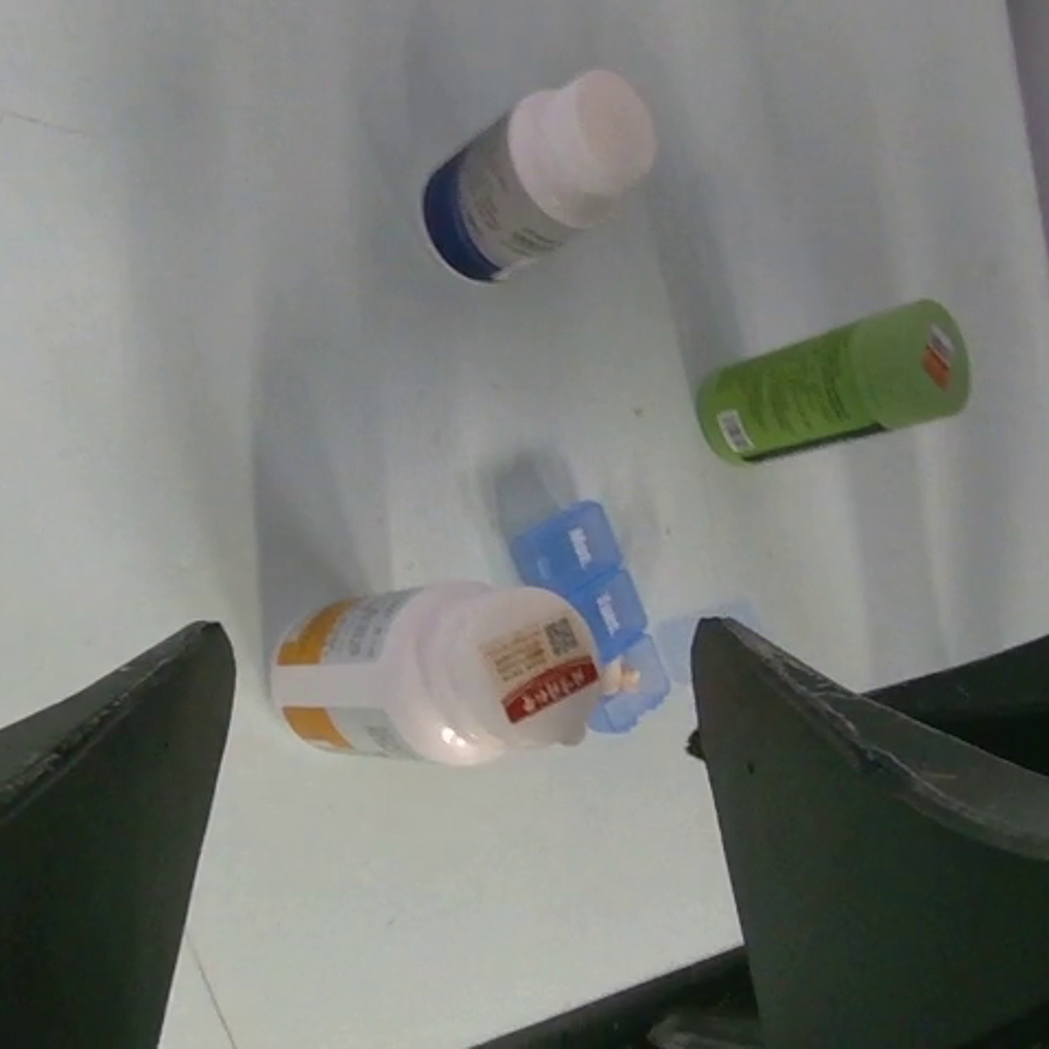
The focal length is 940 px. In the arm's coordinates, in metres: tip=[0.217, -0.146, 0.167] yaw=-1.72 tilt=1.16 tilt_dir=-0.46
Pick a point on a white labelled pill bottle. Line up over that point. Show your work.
White labelled pill bottle: at (444, 676)
Where the gripper would land: (144, 677)
Error right in the picture ≈ 0.043 m
Error up in the picture ≈ -0.002 m
Picture right, in the arm's axes = (cos(yaw), sin(yaw)) = (cos(-1.72), sin(-1.72)) = (-0.149, -0.989)
Picture up, in the arm's axes = (-sin(yaw), cos(yaw)) = (0.989, -0.149)
Move = error right × picture right + error up × picture up = 0.043 × (-0.149, -0.989) + (-0.002) × (0.989, -0.149) = (-0.008, -0.042) m
New position = tip + move = (0.217, -0.146) + (-0.008, -0.042) = (0.209, -0.188) m
Distance to move = √((-0.008)² + (-0.042)²) = 0.043 m
Lined up already (within 0.02 m)? 0.043 ≥ 0.02, so no
